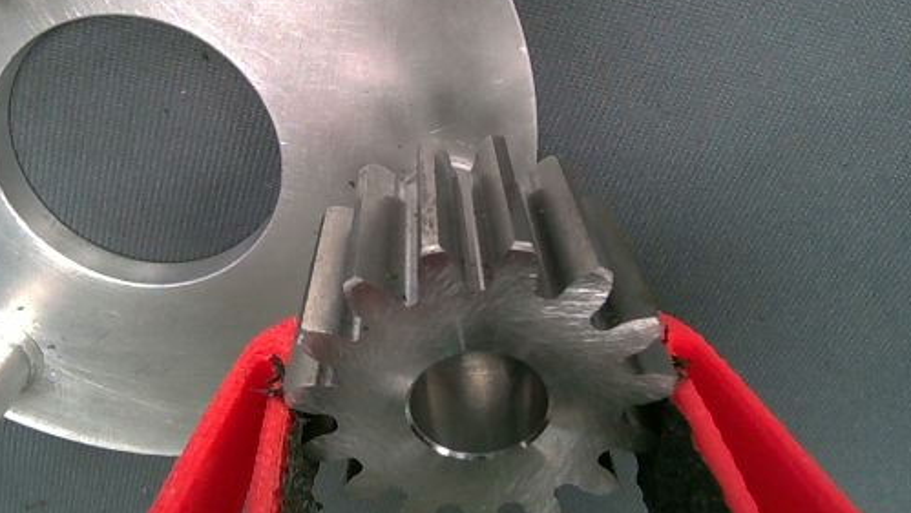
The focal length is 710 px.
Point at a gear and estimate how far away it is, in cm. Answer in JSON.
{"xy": [477, 351], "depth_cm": 7.4}
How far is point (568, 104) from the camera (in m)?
0.122
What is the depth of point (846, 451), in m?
0.155
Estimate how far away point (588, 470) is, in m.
0.081
